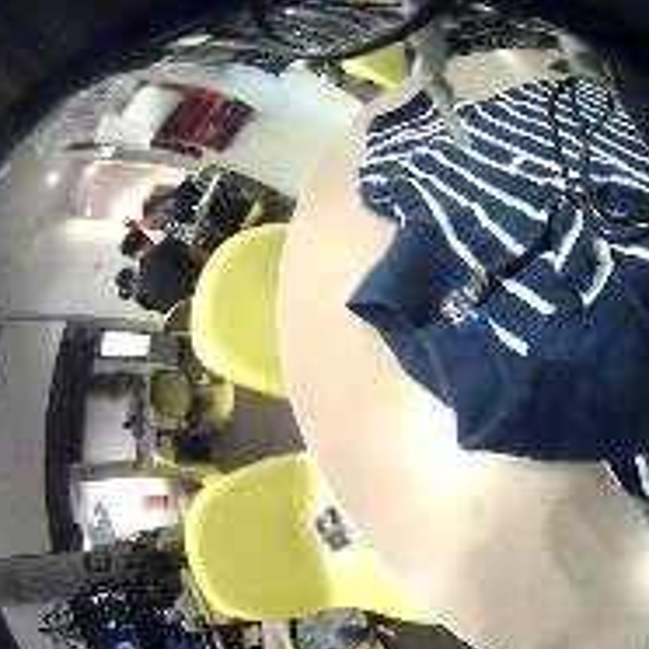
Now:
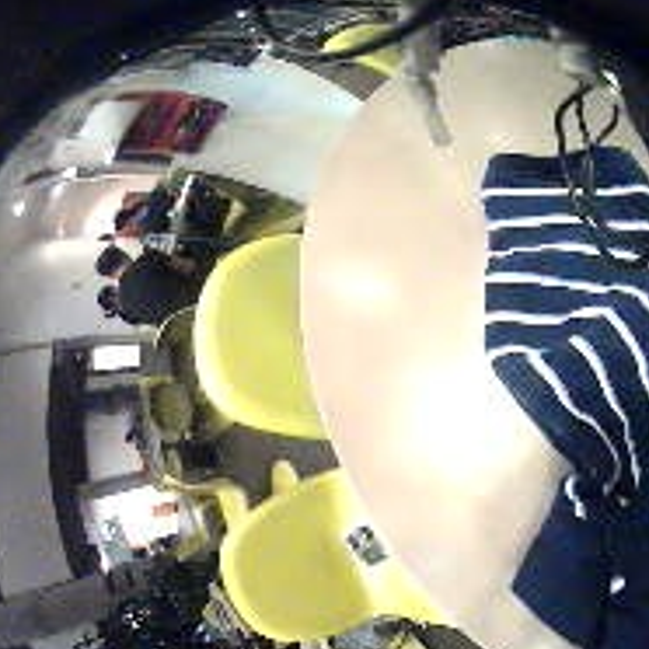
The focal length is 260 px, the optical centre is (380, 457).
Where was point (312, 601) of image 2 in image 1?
[271, 580]
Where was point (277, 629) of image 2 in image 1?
[233, 604]
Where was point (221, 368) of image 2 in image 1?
[210, 324]
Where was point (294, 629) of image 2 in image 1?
[251, 606]
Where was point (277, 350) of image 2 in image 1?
[262, 316]
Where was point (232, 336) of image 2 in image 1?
[225, 300]
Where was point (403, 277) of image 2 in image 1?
[354, 231]
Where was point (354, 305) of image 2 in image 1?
[317, 258]
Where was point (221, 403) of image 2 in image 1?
[205, 355]
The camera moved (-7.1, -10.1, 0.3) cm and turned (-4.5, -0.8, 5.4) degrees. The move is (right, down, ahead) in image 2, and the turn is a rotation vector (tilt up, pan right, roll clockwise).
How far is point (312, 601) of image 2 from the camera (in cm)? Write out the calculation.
Same point in image 1: (271, 580)
Lens distortion: too large to triangulate
Depth ≈ 69.7 cm
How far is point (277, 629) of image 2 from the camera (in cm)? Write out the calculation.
Same point in image 1: (233, 604)
Lens distortion: too large to triangulate
Depth ≈ 60.6 cm
